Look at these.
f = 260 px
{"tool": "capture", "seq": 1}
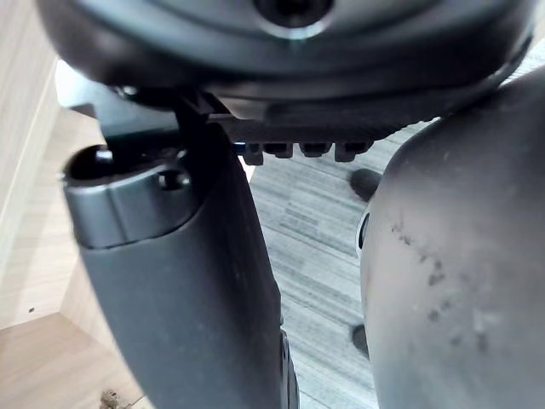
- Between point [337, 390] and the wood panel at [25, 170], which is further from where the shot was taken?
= point [337, 390]
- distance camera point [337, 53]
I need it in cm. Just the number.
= 4.2
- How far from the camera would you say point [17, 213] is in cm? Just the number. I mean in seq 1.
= 25.1
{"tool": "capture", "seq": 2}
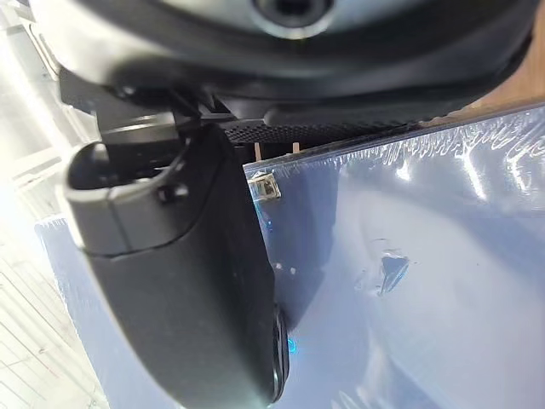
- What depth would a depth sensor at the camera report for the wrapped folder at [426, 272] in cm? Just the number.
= 11.0
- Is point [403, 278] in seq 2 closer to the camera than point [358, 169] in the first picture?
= Yes.
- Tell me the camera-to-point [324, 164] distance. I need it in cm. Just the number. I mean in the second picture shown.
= 10.7
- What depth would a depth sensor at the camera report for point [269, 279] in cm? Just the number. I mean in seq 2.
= 9.4
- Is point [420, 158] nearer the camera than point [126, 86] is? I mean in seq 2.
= No.
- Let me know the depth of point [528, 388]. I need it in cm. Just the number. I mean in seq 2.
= 11.3
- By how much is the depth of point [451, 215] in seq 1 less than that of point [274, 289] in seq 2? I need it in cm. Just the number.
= 3.9
